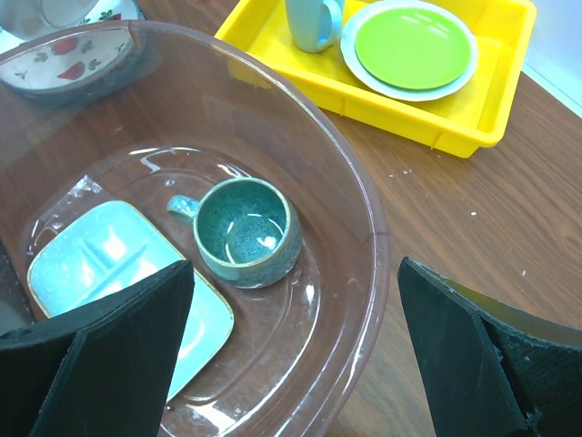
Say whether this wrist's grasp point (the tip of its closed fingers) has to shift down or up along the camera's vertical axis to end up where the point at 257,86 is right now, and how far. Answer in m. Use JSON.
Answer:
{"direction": "up", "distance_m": 0.142}

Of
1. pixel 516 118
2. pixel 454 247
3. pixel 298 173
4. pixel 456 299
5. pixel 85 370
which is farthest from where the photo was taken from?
pixel 516 118

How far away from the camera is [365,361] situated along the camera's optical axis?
0.22 meters

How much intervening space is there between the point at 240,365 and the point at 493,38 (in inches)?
22.14

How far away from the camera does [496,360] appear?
7.7cm

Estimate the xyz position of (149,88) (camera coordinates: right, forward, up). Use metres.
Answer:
(-0.162, 0.387, 0.147)

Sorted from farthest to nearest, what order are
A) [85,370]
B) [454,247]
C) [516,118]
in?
[516,118] > [454,247] > [85,370]

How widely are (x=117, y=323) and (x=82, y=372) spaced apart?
0.01 m

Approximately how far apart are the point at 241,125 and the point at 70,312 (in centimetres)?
32.6

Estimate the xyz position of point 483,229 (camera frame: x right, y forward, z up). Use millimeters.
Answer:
(220, 423, -7)

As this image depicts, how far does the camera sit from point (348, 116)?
475 millimetres

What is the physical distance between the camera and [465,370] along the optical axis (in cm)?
9.1

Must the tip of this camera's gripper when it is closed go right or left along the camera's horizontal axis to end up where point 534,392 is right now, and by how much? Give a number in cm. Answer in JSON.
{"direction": "right", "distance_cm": 4.4}

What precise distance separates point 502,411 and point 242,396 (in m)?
0.33

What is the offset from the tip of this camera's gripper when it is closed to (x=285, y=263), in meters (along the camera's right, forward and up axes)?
(-0.010, 0.191, -0.020)

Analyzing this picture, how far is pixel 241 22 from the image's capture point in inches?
18.96

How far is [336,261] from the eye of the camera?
0.39 meters

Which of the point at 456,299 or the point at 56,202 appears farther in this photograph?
the point at 56,202

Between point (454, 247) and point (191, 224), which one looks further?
point (454, 247)

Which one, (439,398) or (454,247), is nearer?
(439,398)

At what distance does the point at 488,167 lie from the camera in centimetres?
45.3

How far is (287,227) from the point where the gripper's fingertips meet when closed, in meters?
0.18

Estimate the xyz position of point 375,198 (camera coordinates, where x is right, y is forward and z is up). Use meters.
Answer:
(0.056, 0.262, 0.018)

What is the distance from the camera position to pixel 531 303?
391mm

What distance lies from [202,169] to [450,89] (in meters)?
0.33

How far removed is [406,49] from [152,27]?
322 millimetres

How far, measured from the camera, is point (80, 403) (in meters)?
0.07
